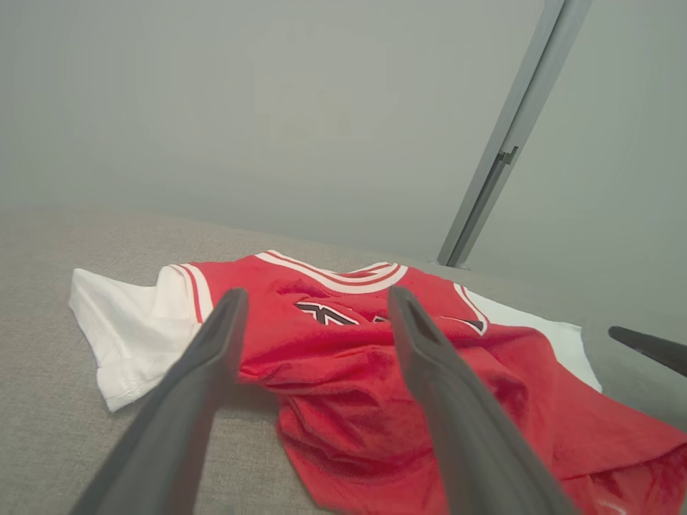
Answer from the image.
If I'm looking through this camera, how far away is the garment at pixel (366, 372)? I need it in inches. approx. 6.8 in
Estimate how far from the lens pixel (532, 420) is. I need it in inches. approx. 7.7 in
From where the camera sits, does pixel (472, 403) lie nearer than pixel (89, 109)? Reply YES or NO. YES
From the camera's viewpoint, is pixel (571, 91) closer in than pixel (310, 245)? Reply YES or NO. NO
